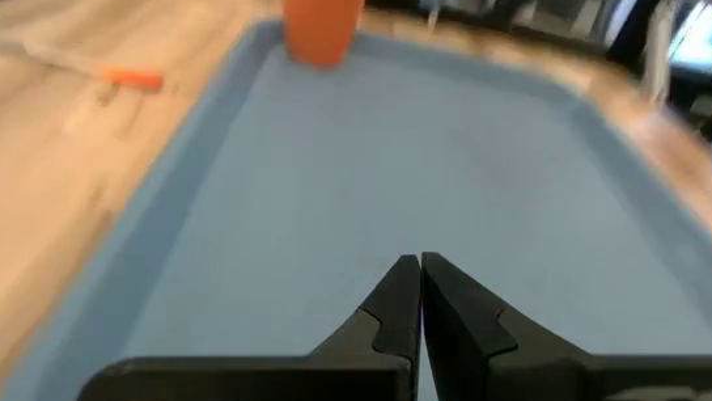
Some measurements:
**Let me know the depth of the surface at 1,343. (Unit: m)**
0.164

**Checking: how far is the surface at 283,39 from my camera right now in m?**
0.412

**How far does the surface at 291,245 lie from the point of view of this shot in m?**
0.226

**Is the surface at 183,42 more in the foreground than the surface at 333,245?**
no

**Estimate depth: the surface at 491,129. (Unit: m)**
0.378

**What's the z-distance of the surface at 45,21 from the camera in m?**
0.363

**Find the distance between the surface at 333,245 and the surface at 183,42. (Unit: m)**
0.272

